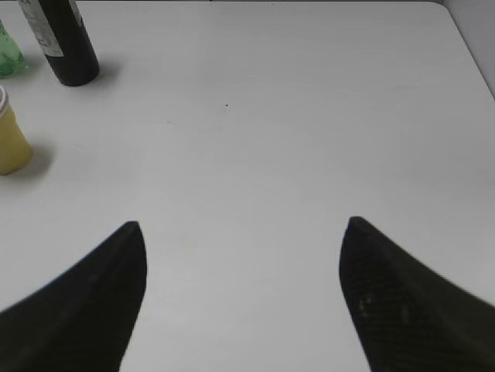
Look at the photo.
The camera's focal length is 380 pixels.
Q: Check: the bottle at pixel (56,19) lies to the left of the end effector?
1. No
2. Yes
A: 2. Yes
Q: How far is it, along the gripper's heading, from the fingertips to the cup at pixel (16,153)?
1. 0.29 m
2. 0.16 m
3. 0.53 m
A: 1. 0.29 m
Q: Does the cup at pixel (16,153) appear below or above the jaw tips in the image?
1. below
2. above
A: 2. above
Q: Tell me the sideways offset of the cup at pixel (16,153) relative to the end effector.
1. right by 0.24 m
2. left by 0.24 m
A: 2. left by 0.24 m
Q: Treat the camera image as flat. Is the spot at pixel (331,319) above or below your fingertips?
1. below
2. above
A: 1. below
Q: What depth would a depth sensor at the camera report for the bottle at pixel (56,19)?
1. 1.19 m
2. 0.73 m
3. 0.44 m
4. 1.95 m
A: 3. 0.44 m
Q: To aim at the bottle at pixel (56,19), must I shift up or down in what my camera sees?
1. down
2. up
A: 2. up
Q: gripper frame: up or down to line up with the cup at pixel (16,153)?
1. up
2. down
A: 2. down
